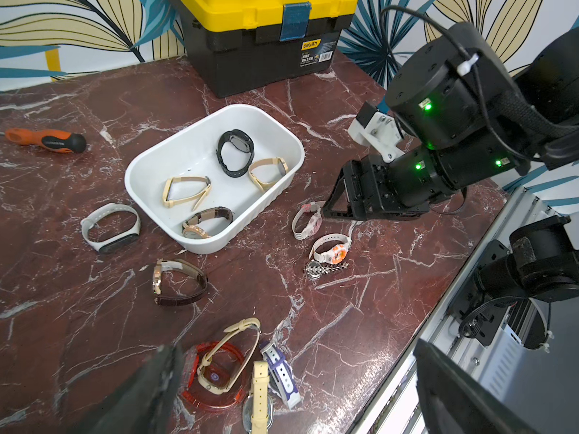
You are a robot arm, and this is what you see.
- The storage box at (197,169) sideways from the fingers: how far?
A. right 170 millimetres B. left 170 millimetres
- B. left 170 millimetres
- How far away along the pointing direction is the storage box at (197,169) from the gripper fingertips?
A. 683 millimetres B. 342 millimetres C. 2732 millimetres D. 1366 millimetres
- B. 342 millimetres
- Work out how far left or right the brown leather watch at (180,282) is from the claw.
A. right 158 millimetres B. left 158 millimetres
- B. left 158 millimetres
